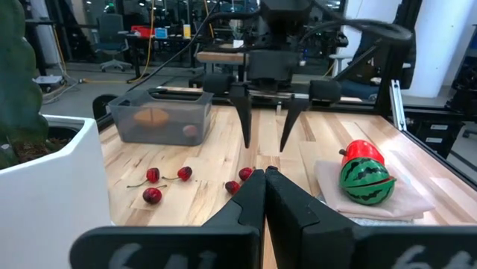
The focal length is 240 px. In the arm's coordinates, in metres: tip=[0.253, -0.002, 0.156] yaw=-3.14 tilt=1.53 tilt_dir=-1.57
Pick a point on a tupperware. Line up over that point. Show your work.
Tupperware: at (161, 116)
Spot straight below the gripper: below the picture
Error right in the picture: about -0.164 m
Error up in the picture: about 0.358 m
Picture right, in the arm's axes = (cos(yaw), sin(yaw)) = (cos(-3.14), sin(-3.14)) = (-1.000, -0.002)
Picture up, in the arm's axes = (-sin(yaw), cos(yaw)) = (0.002, -1.000)
Move = error right * picture right + error up * picture up = -0.164 * (-1.000, -0.002) + 0.358 * (0.002, -1.000) = (0.165, -0.358) m
Goal = tip + move = (0.253, -0.002) + (0.165, -0.358) = (0.418, -0.360) m
Distance to move = sqrt(0.165^2 + (-0.358)^2) = 0.394 m
Lined up to begin with (within 0.02 m)? 0.394 >= 0.02, so no
